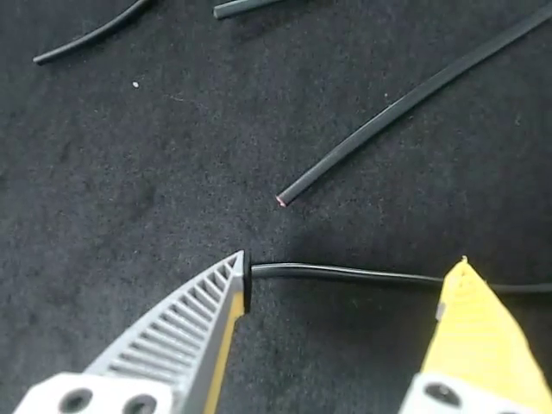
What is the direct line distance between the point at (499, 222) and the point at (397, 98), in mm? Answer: approx 52 millimeters
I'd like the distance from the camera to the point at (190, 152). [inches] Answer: The point at (190, 152) sits about 5.9 inches away.
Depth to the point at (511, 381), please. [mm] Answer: Its depth is about 76 millimeters.
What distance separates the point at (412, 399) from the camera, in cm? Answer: Close to 7.3 centimeters.
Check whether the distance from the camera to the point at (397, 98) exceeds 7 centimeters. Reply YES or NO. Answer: YES.
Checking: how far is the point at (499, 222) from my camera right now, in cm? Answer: It's 12.4 centimeters away.
